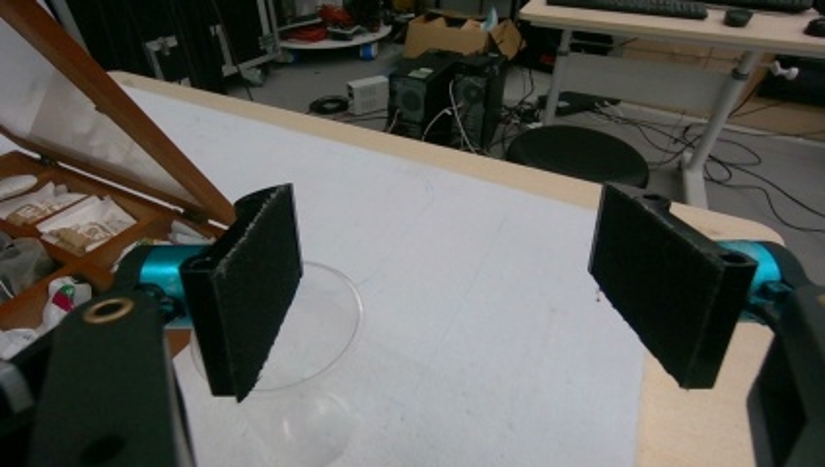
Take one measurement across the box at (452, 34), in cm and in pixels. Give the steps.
Actual size ≈ 70.8 cm
Endpoints: (407, 34), (520, 36)
Apparent size = √((520 - 407)² + (36 - 34)²) = 113 px
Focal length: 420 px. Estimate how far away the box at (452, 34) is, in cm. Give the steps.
Depth = focal length × actual size / apparent size = 420 × 70.8 / 113 = 263.2 cm
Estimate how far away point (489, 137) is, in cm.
196.6
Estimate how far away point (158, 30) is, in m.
1.633
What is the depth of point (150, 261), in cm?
8.2
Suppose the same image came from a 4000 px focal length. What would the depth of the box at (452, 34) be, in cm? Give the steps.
Depth = focal length × actual size / apparent size = 4000 × 70.8 / 113 = 2506.2 cm
